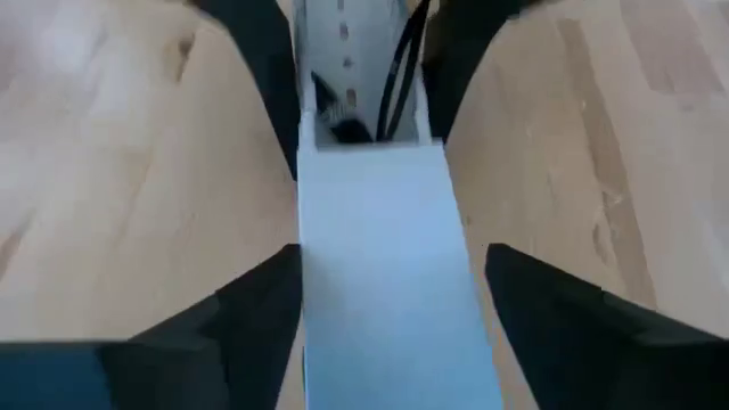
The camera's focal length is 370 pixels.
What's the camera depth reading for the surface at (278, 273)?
3.3 inches
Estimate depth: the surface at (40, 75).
7.7 inches
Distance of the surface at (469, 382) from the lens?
3.6 inches
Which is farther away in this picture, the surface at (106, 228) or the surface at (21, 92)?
The surface at (21, 92)
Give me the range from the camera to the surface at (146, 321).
5.7 inches
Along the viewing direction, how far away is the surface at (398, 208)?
4.3 inches
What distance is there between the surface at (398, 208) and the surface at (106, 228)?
5.2 inches
